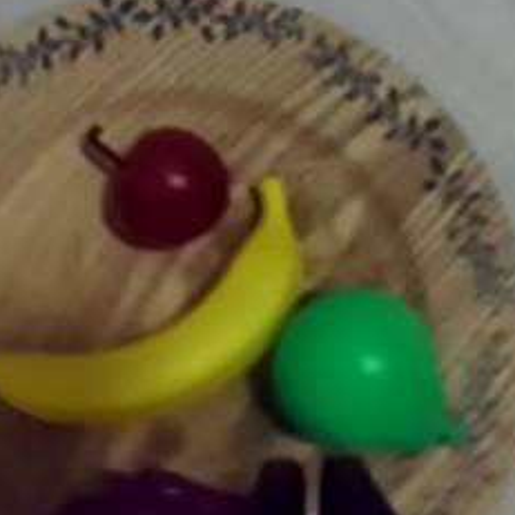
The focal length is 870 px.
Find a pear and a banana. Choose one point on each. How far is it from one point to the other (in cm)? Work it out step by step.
Pear: at (357, 371), depth: about 34.3 cm
Banana: at (152, 357), depth: about 35.4 cm
Difference in the image plane: about 8.4 cm
Depth difference = 35.4 - 34.3 = 1.1 cm
Total distance = sqrt(difference in the image plane^2 + depth difference^2) = sqrt(8.4^2 + 1.1^2) = 8.5 cm
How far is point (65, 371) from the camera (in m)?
0.351
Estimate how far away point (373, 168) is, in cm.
40.8
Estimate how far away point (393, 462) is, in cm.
39.9
